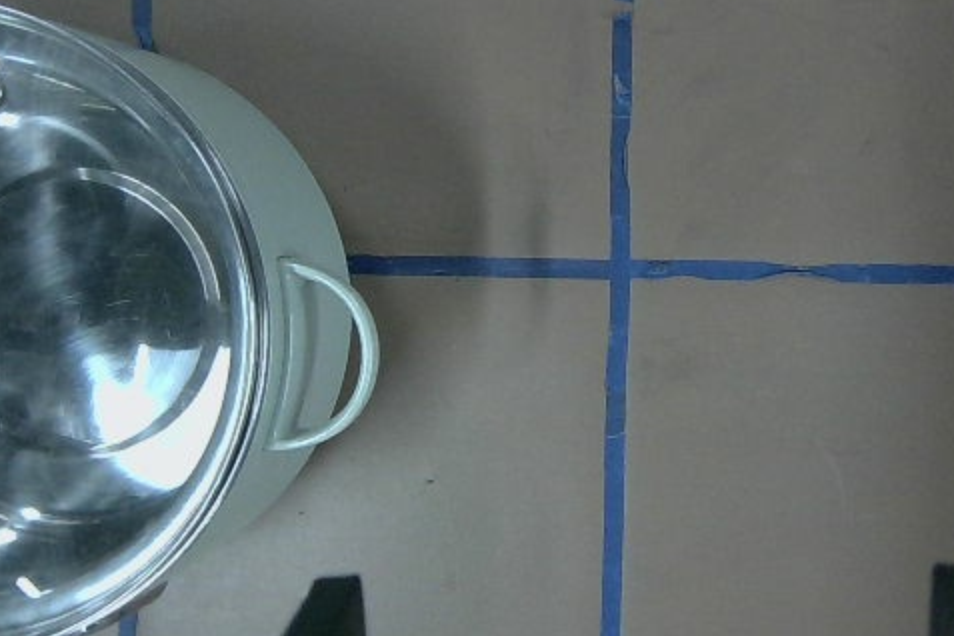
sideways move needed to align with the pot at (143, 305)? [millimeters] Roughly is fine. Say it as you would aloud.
left two hundred nine millimetres
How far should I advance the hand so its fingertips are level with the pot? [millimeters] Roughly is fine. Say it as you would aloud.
two hundred sixty-seven millimetres
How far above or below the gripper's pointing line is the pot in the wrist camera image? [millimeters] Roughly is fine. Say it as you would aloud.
up six millimetres
